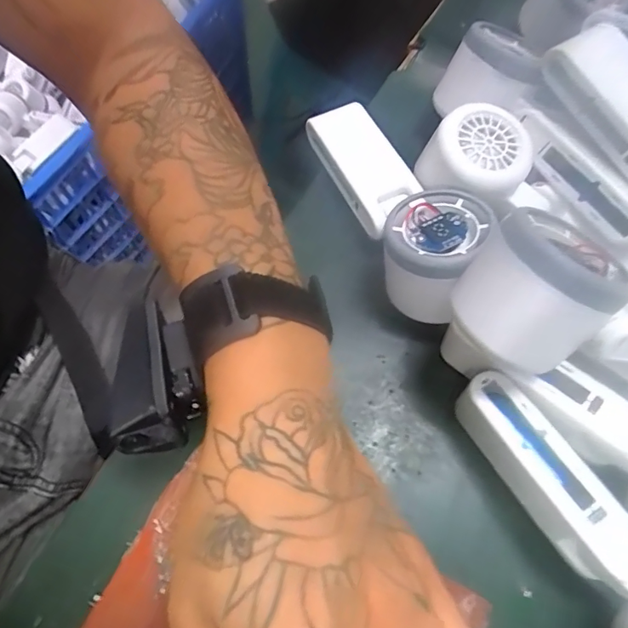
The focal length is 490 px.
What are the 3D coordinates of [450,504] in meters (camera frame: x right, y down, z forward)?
(0.071, 0.099, 0.254)

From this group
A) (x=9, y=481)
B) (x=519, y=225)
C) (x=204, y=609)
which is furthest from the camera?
(x=9, y=481)

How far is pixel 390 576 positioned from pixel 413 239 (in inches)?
6.31

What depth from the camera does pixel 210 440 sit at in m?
0.180

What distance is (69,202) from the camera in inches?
30.66

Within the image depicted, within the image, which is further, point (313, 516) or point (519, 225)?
point (519, 225)

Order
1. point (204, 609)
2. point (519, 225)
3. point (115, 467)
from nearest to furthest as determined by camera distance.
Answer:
point (204, 609) → point (519, 225) → point (115, 467)

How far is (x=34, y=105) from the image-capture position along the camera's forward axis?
30.84 inches

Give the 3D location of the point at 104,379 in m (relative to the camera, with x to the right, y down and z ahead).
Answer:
(-0.168, 0.053, 0.389)

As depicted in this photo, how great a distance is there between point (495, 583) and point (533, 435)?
7.7cm

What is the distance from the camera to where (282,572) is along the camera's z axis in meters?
0.148

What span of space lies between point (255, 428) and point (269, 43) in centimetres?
79.0

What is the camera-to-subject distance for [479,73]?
0.994ft

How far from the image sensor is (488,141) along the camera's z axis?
27.4 centimetres

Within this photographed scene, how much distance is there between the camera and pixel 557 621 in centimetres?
22.9

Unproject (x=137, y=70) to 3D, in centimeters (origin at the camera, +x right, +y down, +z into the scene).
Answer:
(-9.2, -12.7, 25.4)

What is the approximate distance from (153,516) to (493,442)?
0.161 m

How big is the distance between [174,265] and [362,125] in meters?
0.173

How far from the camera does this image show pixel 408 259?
0.810ft

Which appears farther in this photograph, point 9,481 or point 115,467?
point 9,481

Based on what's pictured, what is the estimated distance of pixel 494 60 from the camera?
29.8 cm

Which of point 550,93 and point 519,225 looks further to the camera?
point 550,93

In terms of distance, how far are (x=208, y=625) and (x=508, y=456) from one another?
0.150 metres
